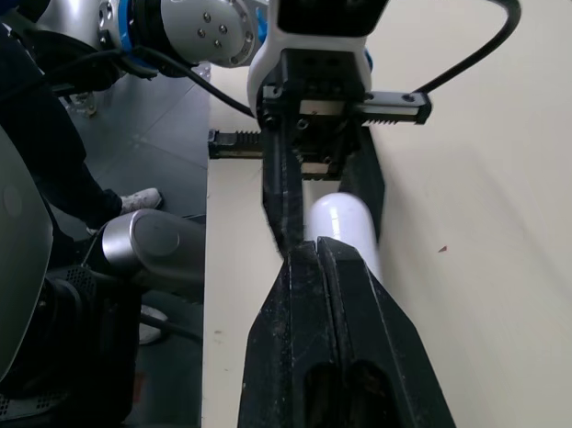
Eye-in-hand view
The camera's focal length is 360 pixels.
For the case at column 344, row 223 versus the spot at pixel column 156, row 16, closer to the camera is the case at column 344, row 223.
Comparing the spot at pixel column 101, row 271 with the spot at pixel column 152, row 59, the object at greater depth is the spot at pixel column 101, row 271.
The depth at the spot at pixel column 51, row 393 is 31.6 cm.
